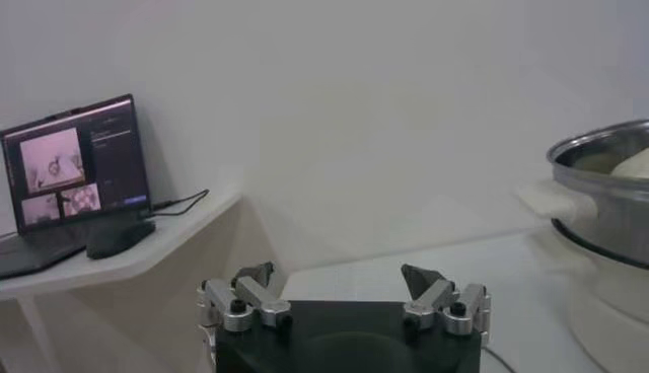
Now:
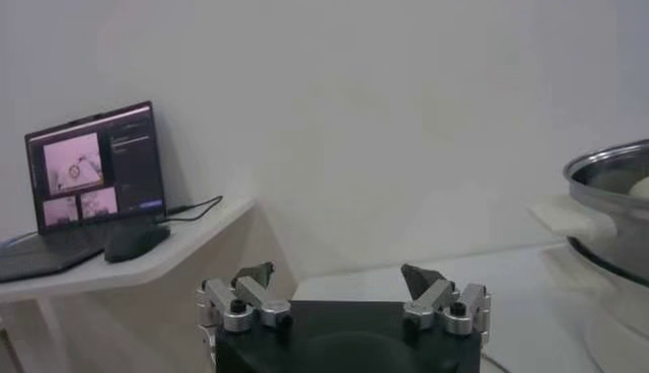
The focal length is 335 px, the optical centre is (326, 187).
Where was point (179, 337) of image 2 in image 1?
[169, 333]
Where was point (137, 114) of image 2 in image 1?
[118, 107]
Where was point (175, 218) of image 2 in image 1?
[161, 213]
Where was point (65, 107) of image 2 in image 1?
[41, 102]
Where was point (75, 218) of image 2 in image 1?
[56, 216]
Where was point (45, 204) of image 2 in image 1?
[23, 202]
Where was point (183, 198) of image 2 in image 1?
[168, 193]
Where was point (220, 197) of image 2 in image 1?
[206, 190]
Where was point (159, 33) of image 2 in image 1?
[138, 24]
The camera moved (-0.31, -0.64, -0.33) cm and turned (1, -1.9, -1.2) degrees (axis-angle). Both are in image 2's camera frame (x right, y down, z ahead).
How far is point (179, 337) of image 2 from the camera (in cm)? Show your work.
In image 1: (169, 333)
Lens distortion: small
Without the rotation = (169, 333) rotated by (-1, 1.9, 1.2) degrees = (178, 335)
Shift in y = 335 − 337 = -2 px, too small to triangulate
Estimated depth ≈ 86.3 cm
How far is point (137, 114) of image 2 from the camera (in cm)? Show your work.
In image 1: (118, 107)
Lens distortion: small
Without the rotation = (118, 107) rotated by (-1, 1.9, 1.2) degrees = (135, 111)
Shift in y = 111 − 114 = -3 px, too small to triangulate
Estimated depth ≈ 73.0 cm
